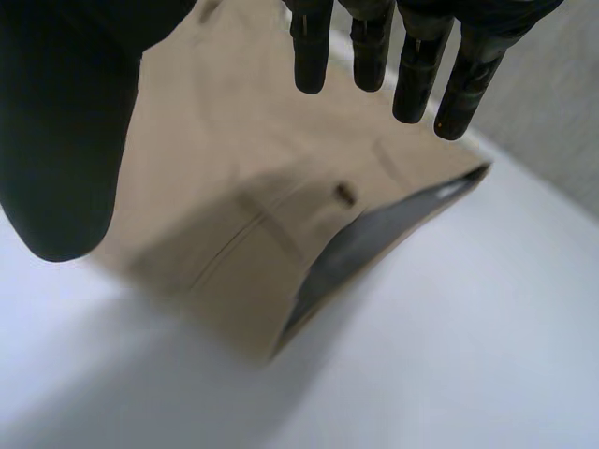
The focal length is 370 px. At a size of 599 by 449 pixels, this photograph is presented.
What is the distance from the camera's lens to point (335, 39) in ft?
2.070

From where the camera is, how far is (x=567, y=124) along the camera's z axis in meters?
0.537

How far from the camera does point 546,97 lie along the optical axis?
1.772 ft

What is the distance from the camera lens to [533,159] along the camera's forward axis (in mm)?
577

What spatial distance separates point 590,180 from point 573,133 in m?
0.075

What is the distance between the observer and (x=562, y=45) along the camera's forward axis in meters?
0.509

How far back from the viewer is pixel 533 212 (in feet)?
1.563

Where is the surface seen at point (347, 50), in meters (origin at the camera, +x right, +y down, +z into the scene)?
(0.085, -0.284, 0.609)

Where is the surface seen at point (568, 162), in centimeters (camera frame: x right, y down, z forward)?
(41.2, -9.0, 55.2)

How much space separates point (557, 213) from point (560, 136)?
126 mm

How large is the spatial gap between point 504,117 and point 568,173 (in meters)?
0.127

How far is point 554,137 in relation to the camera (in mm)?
551

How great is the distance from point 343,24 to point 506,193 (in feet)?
1.369

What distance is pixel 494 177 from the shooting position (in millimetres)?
508
